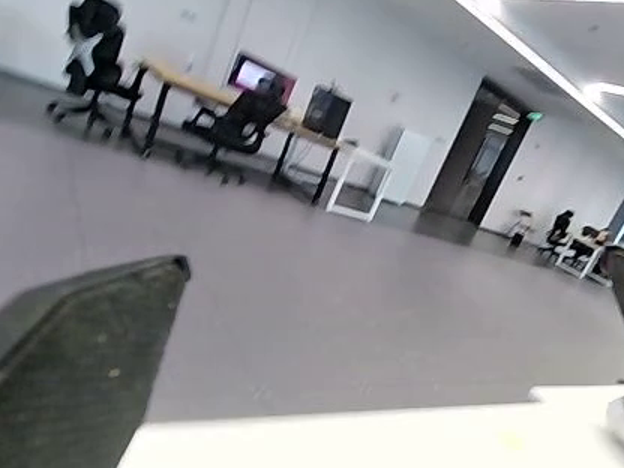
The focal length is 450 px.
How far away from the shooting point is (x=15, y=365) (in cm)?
5.8

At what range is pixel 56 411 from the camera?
0.064m

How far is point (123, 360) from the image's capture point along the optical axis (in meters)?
0.079

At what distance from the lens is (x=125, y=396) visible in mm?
79

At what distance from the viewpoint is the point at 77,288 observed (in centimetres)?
6.9

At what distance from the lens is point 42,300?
67 millimetres

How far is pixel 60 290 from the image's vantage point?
6.8 cm

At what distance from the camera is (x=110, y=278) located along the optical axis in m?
0.076

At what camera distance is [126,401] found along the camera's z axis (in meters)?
0.080
